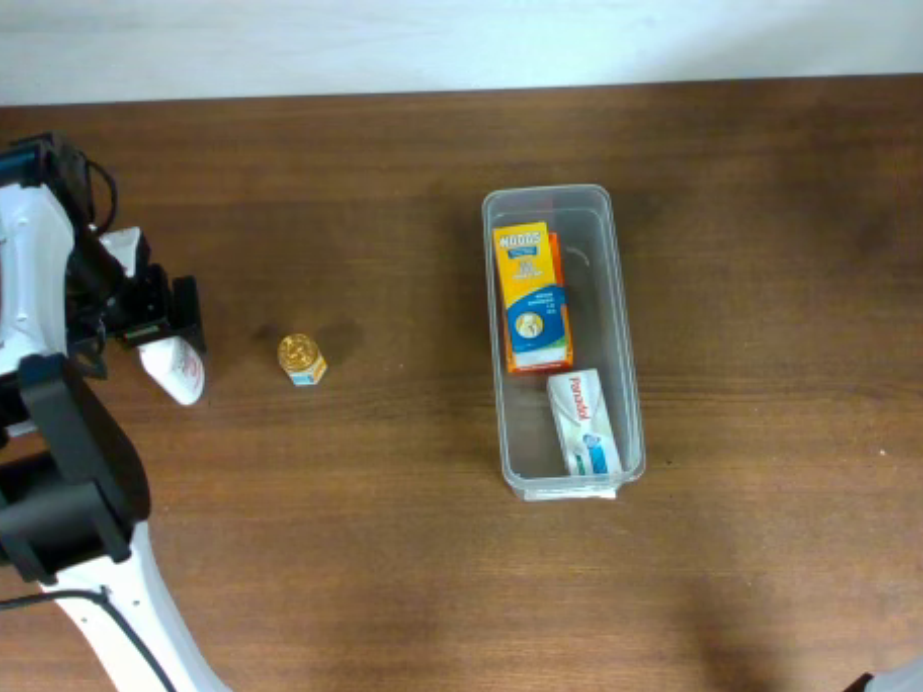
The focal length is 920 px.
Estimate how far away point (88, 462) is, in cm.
54.9
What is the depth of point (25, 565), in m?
0.56
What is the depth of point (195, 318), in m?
0.83
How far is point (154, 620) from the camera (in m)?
0.62
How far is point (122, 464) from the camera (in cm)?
57.7
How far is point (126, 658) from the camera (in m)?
0.61
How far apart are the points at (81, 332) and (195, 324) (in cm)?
9.6
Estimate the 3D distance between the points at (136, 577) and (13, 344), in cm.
16.6
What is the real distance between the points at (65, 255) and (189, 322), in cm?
17.8
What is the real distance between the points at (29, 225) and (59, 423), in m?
0.17
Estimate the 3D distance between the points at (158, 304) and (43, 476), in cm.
28.8
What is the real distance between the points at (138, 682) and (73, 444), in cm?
18.7
